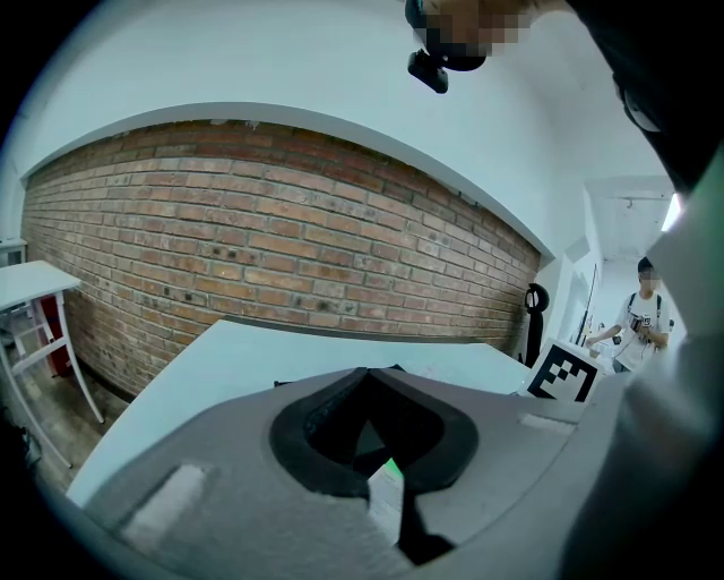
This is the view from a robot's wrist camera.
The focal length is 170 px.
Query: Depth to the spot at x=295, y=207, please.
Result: 50.7 centimetres.
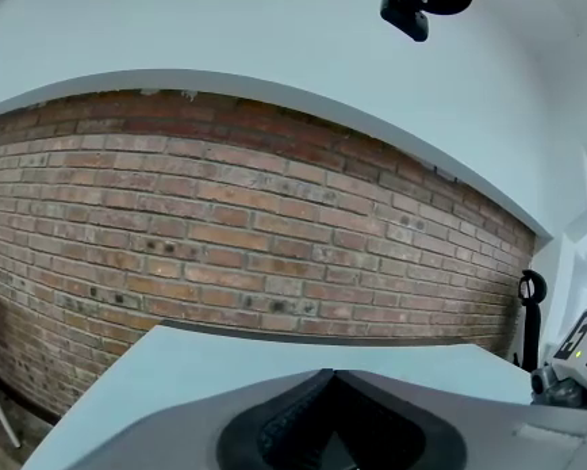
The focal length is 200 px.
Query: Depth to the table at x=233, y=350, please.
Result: 44.9 centimetres.
